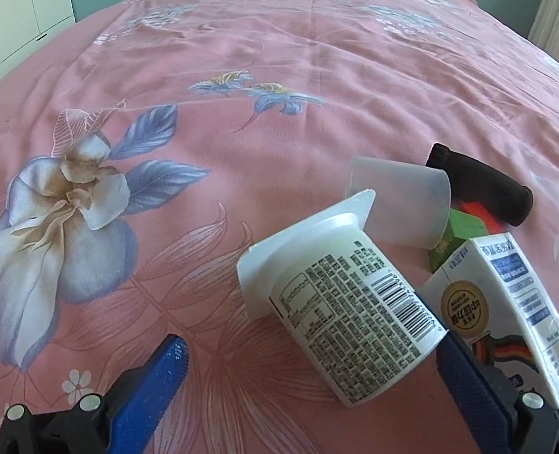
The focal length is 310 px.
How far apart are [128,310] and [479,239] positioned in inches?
6.63

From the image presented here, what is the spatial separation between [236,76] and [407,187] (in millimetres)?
227

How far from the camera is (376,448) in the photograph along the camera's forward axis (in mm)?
99

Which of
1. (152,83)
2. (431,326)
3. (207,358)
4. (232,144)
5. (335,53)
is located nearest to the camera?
(431,326)

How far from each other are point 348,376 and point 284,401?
43 millimetres

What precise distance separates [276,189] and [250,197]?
18 millimetres

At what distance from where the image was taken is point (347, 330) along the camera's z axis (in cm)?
9.1

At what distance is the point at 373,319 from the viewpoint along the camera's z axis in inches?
3.52

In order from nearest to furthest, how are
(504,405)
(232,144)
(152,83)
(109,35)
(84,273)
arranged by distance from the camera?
(504,405), (84,273), (232,144), (152,83), (109,35)

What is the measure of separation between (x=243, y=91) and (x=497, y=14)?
7.045ft

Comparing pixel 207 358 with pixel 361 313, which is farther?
pixel 207 358

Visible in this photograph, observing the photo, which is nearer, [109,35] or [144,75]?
[144,75]

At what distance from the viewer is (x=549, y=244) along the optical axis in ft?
0.545

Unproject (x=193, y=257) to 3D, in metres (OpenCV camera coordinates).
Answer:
(-0.046, 0.016, 0.161)

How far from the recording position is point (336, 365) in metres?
0.091

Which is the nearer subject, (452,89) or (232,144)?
(232,144)

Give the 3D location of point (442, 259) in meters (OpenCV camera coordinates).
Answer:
(0.089, 0.017, 0.153)

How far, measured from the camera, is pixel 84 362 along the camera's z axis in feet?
0.398

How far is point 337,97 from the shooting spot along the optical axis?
0.266m

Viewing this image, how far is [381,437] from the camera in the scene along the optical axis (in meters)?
0.103

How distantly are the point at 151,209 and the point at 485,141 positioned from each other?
290mm

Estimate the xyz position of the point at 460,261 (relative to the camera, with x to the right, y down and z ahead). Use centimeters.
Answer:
(7.8, 1.4, 11.7)

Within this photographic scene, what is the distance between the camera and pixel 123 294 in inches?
5.66
